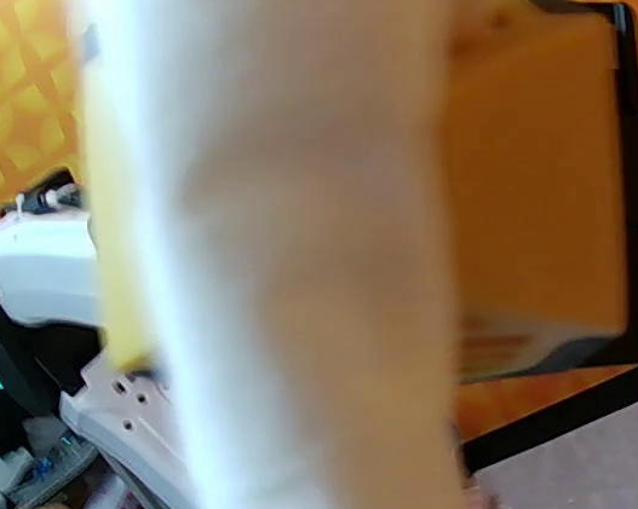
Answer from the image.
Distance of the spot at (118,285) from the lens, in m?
Around 0.080 metres.
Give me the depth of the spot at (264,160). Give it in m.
Around 0.040 metres.
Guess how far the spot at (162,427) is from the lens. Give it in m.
Estimated at 0.465 metres.
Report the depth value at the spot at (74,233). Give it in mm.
Around 360 millimetres.
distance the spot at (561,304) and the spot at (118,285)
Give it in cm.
About 4.7 centimetres.
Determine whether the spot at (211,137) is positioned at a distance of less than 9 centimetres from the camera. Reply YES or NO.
YES
